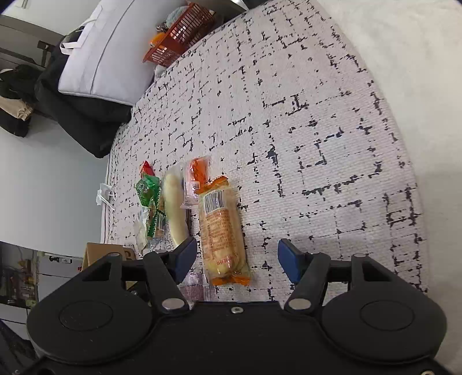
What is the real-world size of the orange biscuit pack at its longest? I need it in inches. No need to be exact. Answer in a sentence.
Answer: The object referred to as the orange biscuit pack is roughly 4 inches long.
